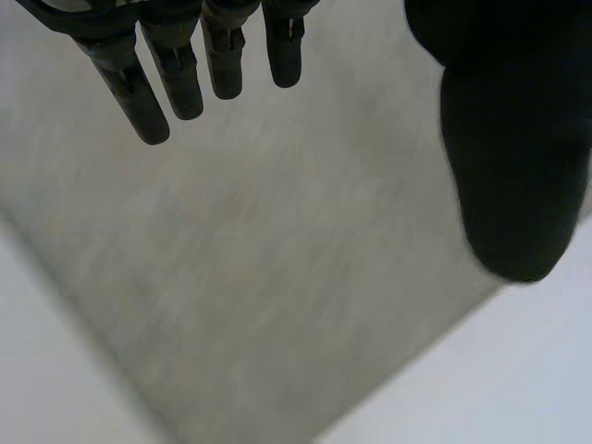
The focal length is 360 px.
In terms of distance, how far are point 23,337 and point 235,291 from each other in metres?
0.315

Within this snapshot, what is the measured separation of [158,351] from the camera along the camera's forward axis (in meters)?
0.575

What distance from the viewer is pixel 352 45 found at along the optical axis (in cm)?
62.8

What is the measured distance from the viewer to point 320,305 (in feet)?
2.011

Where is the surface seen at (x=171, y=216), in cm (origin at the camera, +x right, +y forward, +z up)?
(-20.1, 58.1, 1.3)

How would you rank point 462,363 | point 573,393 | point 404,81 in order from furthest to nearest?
point 404,81, point 462,363, point 573,393

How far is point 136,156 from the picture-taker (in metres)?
0.575

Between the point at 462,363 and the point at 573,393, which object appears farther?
the point at 462,363

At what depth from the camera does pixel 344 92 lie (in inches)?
24.60

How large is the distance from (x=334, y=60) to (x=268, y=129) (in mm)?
167

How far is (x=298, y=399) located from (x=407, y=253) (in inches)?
12.18

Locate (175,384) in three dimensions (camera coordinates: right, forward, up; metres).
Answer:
(-0.195, 0.578, -0.255)

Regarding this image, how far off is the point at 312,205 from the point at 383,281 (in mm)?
181

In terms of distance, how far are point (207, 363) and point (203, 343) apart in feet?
0.106

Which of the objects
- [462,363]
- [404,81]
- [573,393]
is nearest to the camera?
[573,393]

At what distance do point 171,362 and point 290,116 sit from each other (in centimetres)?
44.7

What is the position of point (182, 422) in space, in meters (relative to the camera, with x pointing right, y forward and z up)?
(-0.183, 0.579, -0.317)

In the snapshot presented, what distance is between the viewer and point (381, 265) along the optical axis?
62.9 centimetres

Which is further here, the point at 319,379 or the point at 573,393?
the point at 319,379

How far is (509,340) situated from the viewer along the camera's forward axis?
0.510 metres

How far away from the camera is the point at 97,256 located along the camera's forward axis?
1.854 feet

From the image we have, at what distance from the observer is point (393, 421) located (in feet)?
1.692
